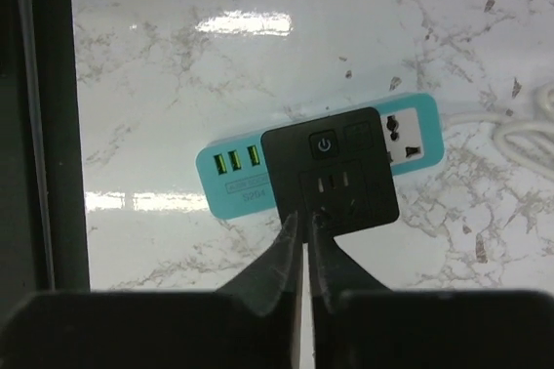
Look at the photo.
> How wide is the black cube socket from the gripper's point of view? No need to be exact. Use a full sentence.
Measured across, the black cube socket comes to 57 mm.
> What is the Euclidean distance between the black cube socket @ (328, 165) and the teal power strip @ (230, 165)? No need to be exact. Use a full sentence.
Between the black cube socket @ (328, 165) and the teal power strip @ (230, 165), the distance is 82 mm.
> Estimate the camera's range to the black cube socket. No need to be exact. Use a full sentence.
Looking through the camera, the black cube socket is about 184 mm away.
